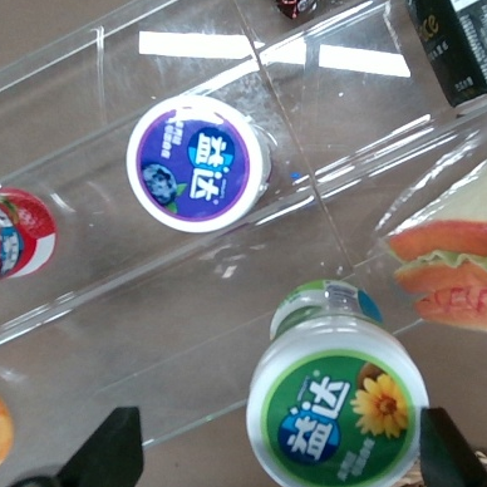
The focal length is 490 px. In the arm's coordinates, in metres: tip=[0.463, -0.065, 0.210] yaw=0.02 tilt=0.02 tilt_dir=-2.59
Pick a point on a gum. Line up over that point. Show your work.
Gum: at (337, 428)
Spot straight below the gripper: (285, 411)
Gap right in the picture ≈ 0.017 m
Gap up in the picture ≈ 0.001 m
Picture right, in the arm's axes = (cos(yaw), sin(yaw)) = (cos(0.02), sin(0.02)) = (1.000, 0.020)
Picture up, in the arm's axes = (-sin(yaw), cos(yaw)) = (-0.020, 1.000)
Move = gap right · picture right + gap up · picture up = 0.017 · (1.000, 0.020) + 0.001 · (-0.020, 1.000) = (0.017, 0.001) m
Target = tip + move = (0.463, -0.065) + (0.017, 0.001) = (0.480, -0.064) m
Distance to move = √(0.017² + 0.001²) = 0.017 m
Lined up before moving (within 0.02 m)? 0.017 < 0.02, so yes
